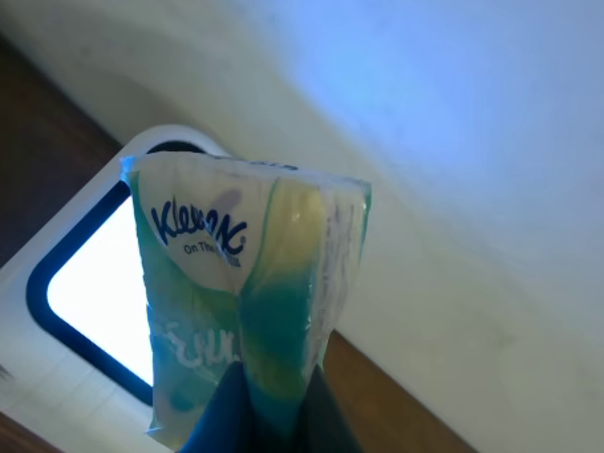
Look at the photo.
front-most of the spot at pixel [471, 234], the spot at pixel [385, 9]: spot at pixel [385, 9]
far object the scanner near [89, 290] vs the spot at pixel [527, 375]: spot at pixel [527, 375]
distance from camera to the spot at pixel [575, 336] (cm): 23
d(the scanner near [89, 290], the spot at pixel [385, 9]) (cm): 15
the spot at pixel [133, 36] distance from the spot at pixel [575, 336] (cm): 27
